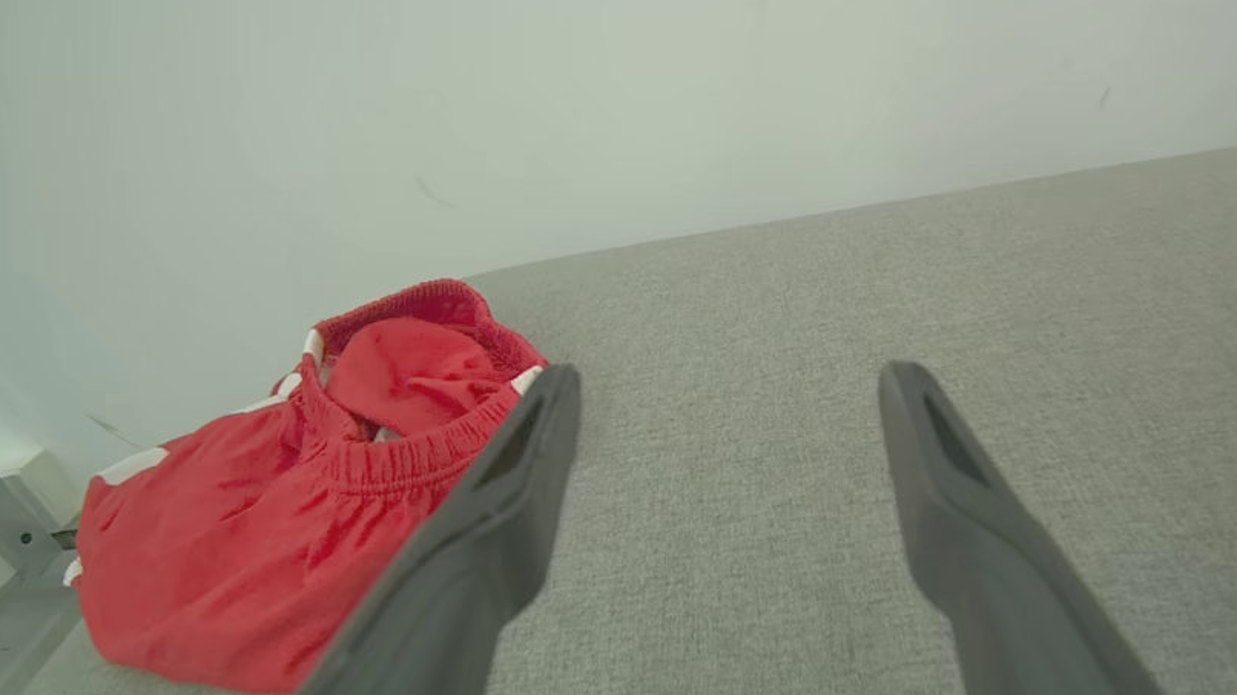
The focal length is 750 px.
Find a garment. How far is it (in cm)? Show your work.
Position in the image: (246, 527)
Opposite edges: (132, 664), (430, 282)
Span in pixels = √((430 − 132)² + (664 − 282)²) = 484 px
Real span ≈ 20.9 cm
Depth = focal length × real span ÷ span in pixels = 750 × 20.9 ÷ 484 = 32.4 cm
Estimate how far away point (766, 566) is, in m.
0.244
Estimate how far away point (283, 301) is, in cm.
72.0
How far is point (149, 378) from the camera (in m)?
0.771
